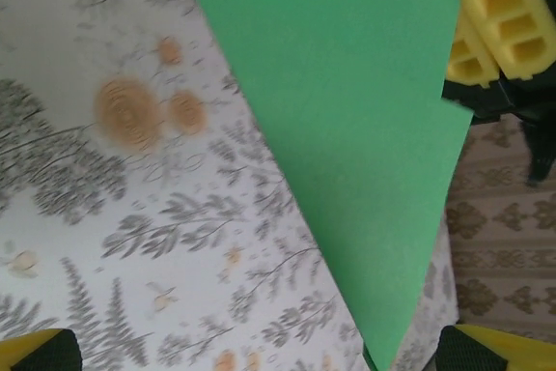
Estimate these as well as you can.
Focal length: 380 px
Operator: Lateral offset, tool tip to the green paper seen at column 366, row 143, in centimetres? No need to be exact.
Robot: 3 centimetres to the right or so.
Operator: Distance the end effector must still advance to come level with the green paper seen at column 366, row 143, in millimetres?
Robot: About 28 millimetres along the axis.
